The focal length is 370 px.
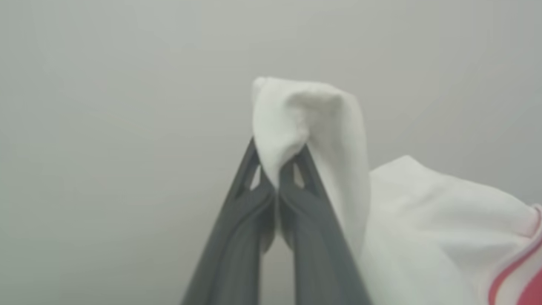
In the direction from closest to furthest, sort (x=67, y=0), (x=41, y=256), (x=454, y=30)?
(x=67, y=0)
(x=454, y=30)
(x=41, y=256)

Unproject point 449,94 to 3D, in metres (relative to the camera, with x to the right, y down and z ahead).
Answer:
(0.280, -0.090, 0.550)

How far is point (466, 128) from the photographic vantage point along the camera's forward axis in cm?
57.4

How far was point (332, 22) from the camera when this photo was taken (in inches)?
19.64

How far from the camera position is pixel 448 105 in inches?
21.87

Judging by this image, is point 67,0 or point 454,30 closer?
point 67,0

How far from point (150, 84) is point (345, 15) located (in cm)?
29.0

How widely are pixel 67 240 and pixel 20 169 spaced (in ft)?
0.412

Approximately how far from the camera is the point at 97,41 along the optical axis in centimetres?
47.7

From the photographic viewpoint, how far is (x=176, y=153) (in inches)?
21.35

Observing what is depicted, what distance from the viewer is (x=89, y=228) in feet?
1.873

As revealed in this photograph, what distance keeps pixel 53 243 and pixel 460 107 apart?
65.9 cm

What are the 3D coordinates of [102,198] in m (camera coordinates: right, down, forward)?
(-0.245, 0.066, 0.555)

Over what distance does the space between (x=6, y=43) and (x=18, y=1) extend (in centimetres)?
5.5

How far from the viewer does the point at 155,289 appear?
62.1 cm

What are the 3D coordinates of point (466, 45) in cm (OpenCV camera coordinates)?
(29.9, -16.3, 52.7)

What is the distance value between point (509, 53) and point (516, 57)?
1.6 cm

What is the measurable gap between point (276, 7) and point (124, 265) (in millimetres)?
455

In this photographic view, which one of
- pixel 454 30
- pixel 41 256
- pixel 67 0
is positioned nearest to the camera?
pixel 67 0

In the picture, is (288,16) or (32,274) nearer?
(288,16)

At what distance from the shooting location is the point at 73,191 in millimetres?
547

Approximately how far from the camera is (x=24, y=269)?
0.586 metres
